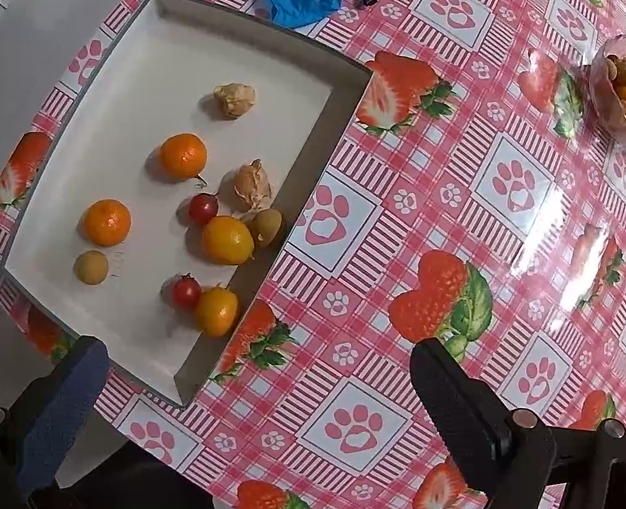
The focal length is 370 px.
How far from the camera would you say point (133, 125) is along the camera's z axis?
26.5cm

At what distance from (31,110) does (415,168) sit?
1.10 meters

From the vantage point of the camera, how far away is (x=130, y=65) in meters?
0.26

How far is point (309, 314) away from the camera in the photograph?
27.1cm

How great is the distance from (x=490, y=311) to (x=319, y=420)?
0.533 feet

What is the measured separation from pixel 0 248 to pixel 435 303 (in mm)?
395

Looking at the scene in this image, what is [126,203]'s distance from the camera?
265 millimetres

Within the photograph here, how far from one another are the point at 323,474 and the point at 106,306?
23.0 cm

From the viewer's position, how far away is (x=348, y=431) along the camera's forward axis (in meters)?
0.27

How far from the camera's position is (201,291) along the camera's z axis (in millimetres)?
255

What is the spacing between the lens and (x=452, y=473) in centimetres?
27.5

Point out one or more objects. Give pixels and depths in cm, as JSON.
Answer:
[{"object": "round tan fruit", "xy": [91, 268], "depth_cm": 24.4}, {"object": "small kiwi", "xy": [267, 225], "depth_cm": 24.7}, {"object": "white tray", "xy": [135, 78], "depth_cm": 26.5}]

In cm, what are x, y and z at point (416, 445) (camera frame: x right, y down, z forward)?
(9.3, 16.1, 27.4)

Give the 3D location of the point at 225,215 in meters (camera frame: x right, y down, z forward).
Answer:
(-0.065, -0.029, 0.267)

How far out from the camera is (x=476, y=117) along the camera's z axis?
0.28 meters
